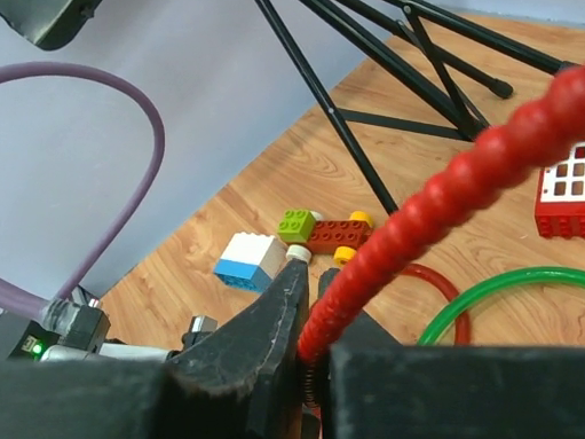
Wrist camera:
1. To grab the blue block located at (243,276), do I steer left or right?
left
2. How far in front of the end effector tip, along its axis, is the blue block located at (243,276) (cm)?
21.5 centimetres
